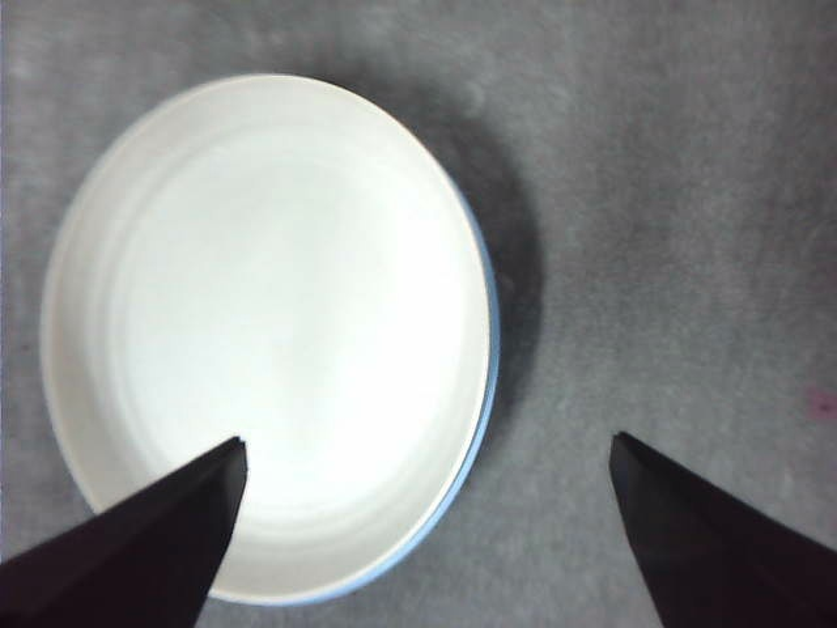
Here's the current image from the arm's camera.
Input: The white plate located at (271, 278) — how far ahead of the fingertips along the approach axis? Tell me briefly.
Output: 6.0 in forward.
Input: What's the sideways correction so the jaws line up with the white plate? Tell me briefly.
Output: Approximately 2.9 in left.
